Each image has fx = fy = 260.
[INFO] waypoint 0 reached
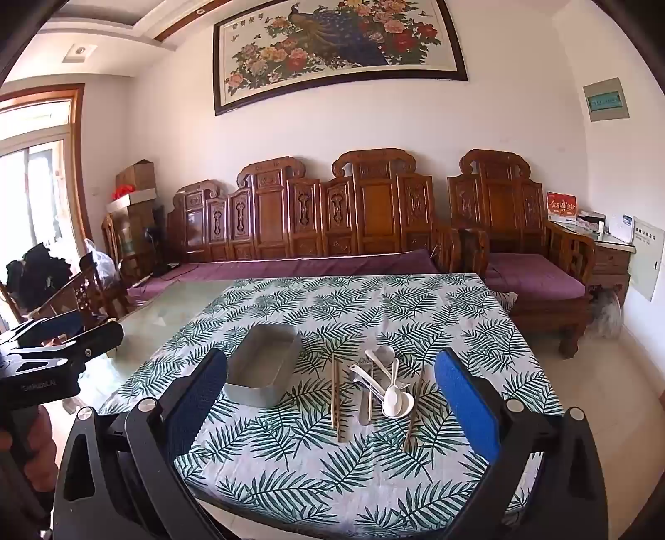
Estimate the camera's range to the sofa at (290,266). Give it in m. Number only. 1.49
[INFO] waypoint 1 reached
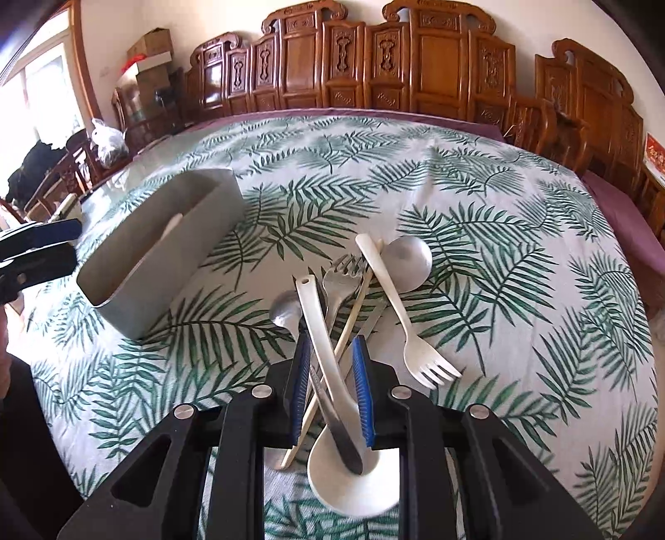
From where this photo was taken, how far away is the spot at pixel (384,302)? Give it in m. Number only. 0.19
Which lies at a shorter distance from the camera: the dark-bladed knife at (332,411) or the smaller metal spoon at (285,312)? dark-bladed knife
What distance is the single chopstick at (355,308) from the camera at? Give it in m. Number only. 0.18
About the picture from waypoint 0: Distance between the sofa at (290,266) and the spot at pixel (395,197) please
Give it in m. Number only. 0.75
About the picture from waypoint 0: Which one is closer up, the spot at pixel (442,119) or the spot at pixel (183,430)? spot at pixel (183,430)
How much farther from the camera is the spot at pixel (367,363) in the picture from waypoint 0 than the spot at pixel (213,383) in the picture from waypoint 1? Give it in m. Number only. 0.34
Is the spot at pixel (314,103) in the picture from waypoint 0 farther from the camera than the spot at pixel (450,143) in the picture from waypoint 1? Yes.
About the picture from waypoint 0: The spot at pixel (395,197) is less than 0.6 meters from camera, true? No.
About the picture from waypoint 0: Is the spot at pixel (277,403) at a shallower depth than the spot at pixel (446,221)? Yes.
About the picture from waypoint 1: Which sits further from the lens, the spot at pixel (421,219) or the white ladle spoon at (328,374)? spot at pixel (421,219)
